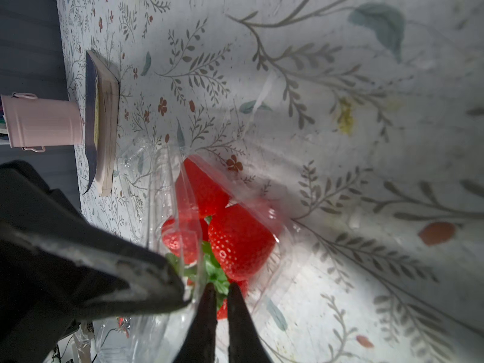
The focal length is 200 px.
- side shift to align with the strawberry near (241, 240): 8 millimeters to the right
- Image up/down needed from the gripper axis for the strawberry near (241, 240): up
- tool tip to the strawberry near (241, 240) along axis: 17 millimeters
